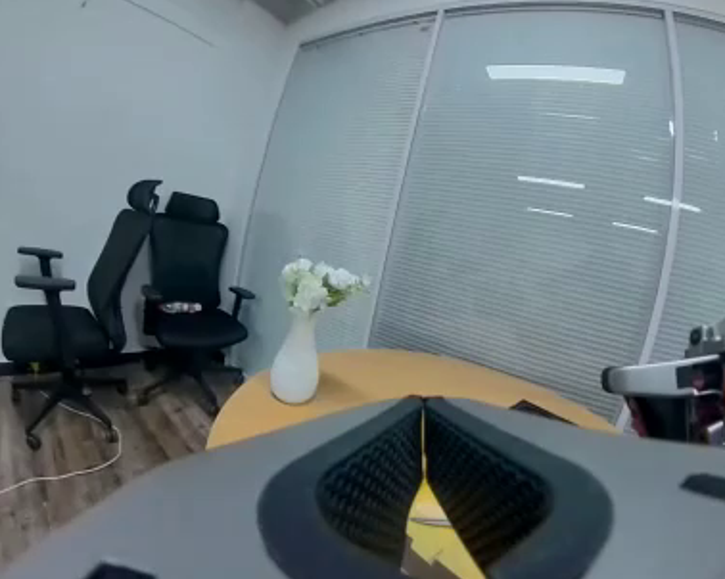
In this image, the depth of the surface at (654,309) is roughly 0.683 meters.
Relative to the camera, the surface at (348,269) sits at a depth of 1.426 meters.
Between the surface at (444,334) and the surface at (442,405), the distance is 1.108 meters.
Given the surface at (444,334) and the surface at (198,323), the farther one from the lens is the surface at (198,323).
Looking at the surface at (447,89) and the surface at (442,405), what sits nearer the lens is the surface at (442,405).
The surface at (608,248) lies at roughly 0.781 meters from the camera.
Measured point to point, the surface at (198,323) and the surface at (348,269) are 0.986 meters apart.
